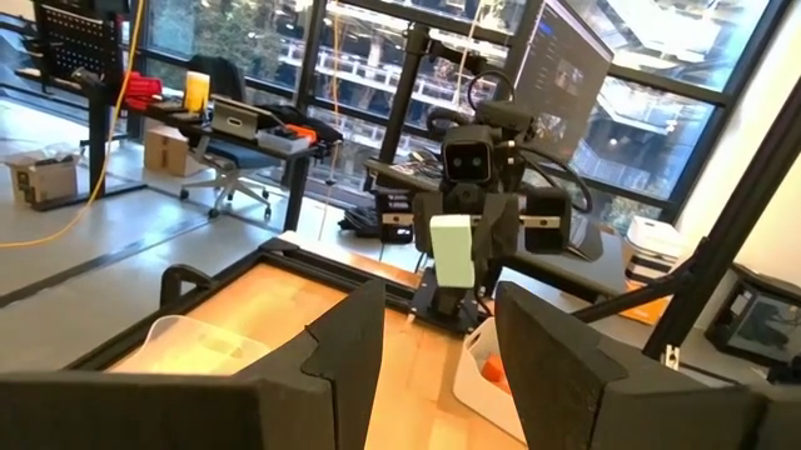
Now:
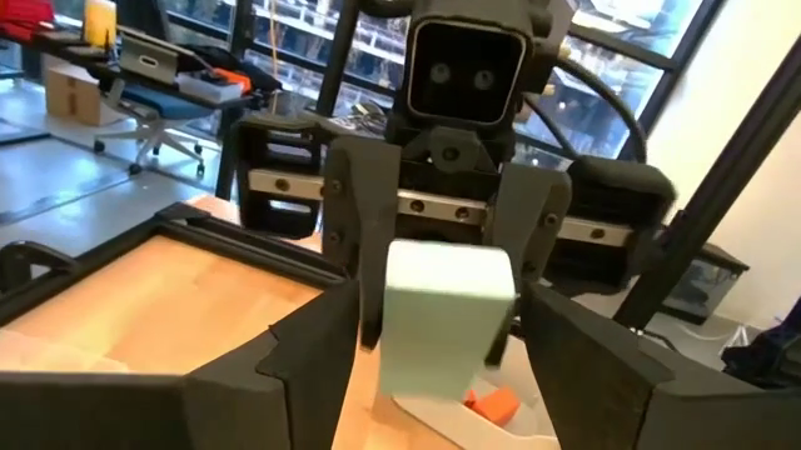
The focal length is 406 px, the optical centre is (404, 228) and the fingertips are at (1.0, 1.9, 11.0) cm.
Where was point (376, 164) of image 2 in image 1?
[433, 203]
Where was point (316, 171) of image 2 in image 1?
[410, 211]
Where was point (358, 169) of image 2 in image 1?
[426, 207]
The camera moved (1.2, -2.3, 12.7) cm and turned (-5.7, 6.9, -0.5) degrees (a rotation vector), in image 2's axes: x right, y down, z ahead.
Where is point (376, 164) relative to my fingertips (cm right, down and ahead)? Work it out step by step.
Same point in image 1: (433, 203)
Lens distortion: small
With the camera's turn undone = (433, 203) rotated by (5.7, -6.9, 0.5) degrees = (384, 162)
Disparity in x = 384 - 376 = 8 px, too small to triangulate
Depth by eye: about 16.4 cm
Right of the camera = (x - centre x) * depth / focal length = (376 - 404) * 16.4 / 406 = -1.1 cm
Down from the camera = (y - centre y) * depth / focal length = (164 - 228) * 16.4 / 406 = -2.6 cm
Offset = (right, down, depth) - fingertips = (-1.1, -2.6, 16.4) - (1.0, 1.9, 11.0) = (-2.1, -4.5, 5.4) cm
Between the fingers? no
